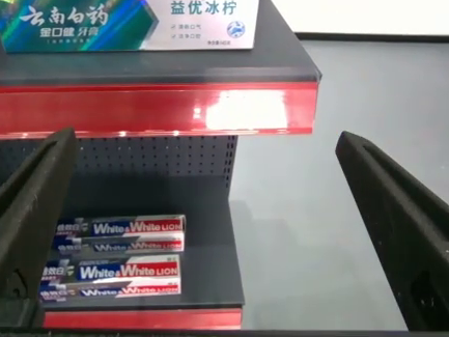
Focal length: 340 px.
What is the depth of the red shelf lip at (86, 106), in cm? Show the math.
Actual size ~ 4.0 cm
Edge pixels: (86, 85), (86, 136)
Size in the image = 136 - 85 = 51 px
Distance = focal length * actual size / size in the image = 340 * 4.0 / 51 = 26.7 cm
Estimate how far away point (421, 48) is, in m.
2.499
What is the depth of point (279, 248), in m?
1.427
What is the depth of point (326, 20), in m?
2.644
